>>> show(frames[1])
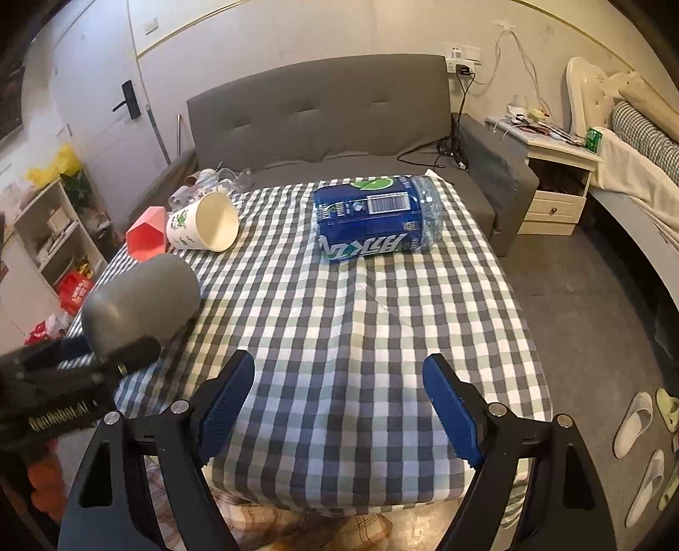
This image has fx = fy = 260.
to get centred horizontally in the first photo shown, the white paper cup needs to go right.
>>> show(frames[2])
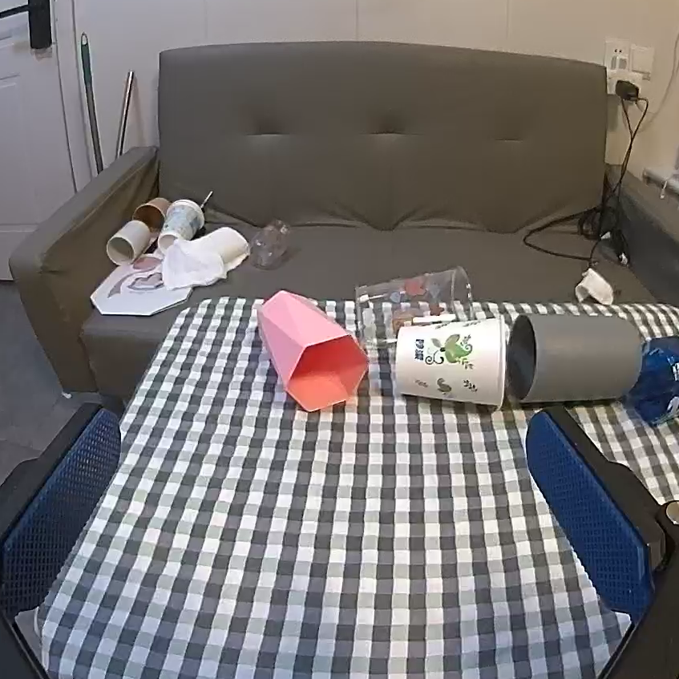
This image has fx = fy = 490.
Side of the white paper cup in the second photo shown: right.
